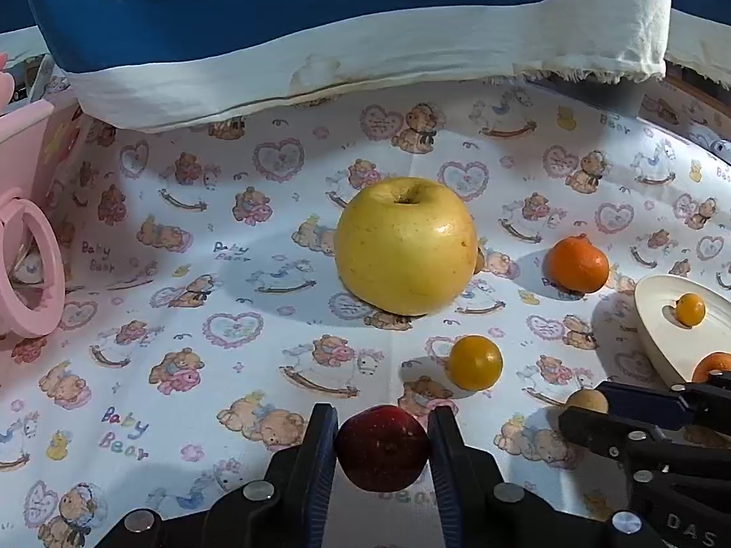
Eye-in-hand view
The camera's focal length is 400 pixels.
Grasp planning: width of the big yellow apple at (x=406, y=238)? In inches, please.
About 3.2 inches, judging by the image.
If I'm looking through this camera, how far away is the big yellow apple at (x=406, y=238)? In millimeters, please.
Roughly 202 millimeters from the viewpoint.
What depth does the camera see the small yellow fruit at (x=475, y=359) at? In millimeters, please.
The camera is 192 millimeters from the small yellow fruit at (x=475, y=359).
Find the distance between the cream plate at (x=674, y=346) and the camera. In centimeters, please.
I'd say 24.4 centimeters.
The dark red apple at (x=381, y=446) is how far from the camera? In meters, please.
Roughly 0.109 meters from the viewpoint.
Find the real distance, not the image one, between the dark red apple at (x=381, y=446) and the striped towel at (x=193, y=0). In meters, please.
Around 0.248 meters, point to point.
